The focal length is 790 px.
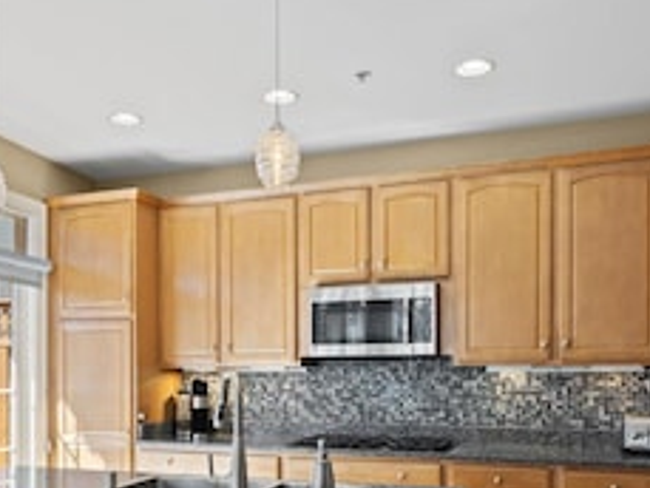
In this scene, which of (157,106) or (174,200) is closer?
(157,106)

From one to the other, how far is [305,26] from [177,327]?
2.20 m

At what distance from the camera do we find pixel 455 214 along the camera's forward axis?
439cm

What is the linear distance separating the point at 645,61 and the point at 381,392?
2.18 meters

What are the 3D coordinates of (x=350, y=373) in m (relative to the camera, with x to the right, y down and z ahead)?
(0.14, 0.81, 4.78)

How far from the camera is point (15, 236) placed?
4.72 m

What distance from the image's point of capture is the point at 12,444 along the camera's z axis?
14.6ft

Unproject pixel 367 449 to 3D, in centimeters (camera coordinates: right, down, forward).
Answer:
(22, 108, 403)

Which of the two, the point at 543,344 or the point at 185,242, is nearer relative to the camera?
the point at 543,344

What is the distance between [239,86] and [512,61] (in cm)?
123

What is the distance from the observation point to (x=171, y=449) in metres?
4.36

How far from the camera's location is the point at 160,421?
15.8ft

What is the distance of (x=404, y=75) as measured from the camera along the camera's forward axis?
12.5 feet

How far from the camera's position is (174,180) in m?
5.34

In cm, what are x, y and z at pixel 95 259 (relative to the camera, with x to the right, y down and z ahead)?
(-141, 11, 474)

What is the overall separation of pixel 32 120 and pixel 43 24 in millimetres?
1167

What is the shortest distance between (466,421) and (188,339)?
1.74 m

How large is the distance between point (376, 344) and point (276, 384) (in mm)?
875

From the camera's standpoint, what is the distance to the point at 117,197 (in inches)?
187

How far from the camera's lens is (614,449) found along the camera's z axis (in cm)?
400
